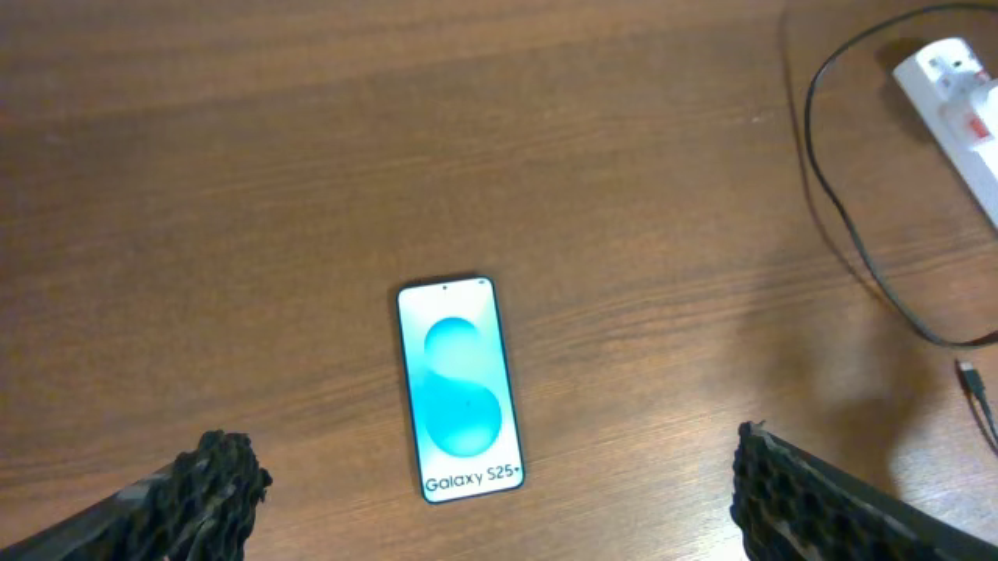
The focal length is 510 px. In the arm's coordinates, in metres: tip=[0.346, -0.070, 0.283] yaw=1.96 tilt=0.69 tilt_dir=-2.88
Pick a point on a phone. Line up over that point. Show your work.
Phone: pixel (470, 457)
Where the gripper would land: (457, 414)
Offset right in the picture ~ 0.010 m
Offset up in the picture ~ -0.030 m
Picture right, in the arm's axes = (cos(yaw), sin(yaw)) = (cos(1.96), sin(1.96)) = (-0.379, 0.925)
Picture up, in the arm's axes = (-sin(yaw), cos(yaw)) = (-0.925, -0.379)
Move = offset right * picture right + offset up * picture up = 0.010 * (-0.379, 0.925) + (-0.030) * (-0.925, -0.379) = (0.024, 0.021) m
New position = tip + move = (0.346, -0.070) + (0.024, 0.021) = (0.370, -0.049) m
Length of the move = sqrt(0.024**2 + 0.021**2) = 0.032 m
Lined up before the move (within 0.02 m)? 0.032 >= 0.02, so no
